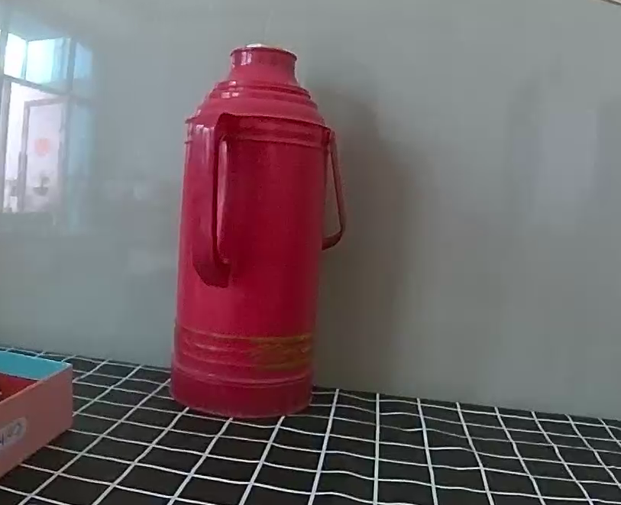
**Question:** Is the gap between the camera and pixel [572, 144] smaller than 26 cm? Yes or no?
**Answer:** no

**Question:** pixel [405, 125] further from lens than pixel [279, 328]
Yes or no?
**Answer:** yes

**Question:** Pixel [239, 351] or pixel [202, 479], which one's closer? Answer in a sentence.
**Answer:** The closer one is pixel [202, 479].

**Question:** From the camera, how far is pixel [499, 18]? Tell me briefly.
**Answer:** Looks like 63.0 cm.

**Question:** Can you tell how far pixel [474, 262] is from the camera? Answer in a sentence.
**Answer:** I'd say 64.1 cm.

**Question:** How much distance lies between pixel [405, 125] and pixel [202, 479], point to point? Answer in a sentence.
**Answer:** That's roughly 44.6 cm.

